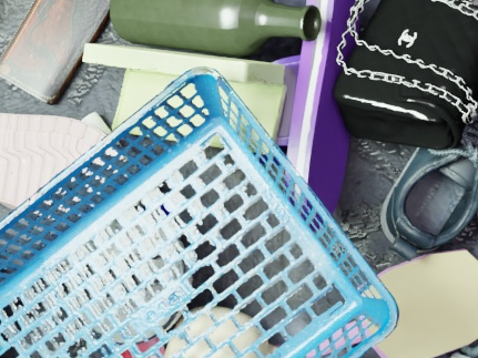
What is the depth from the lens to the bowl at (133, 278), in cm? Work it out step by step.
Edges: (125, 221), (125, 345)
Actual size across the view: about 11.4 cm
Size in the image = 345 - 221 = 124 px
Focal length: about 1020 px
Depth = focal length * actual size / size in the image = 1020 * 11.4 / 124 = 93.8 cm
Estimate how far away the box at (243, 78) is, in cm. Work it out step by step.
Edges: (81, 61), (293, 83)
Actual size across the view: about 19.2 cm
Size in the image = sqrt((293 - 81)^2 + (83 - 61)^2) = 213 px
Depth = focal length * actual size / size in the image = 1020 * 19.2 / 213 = 91.9 cm
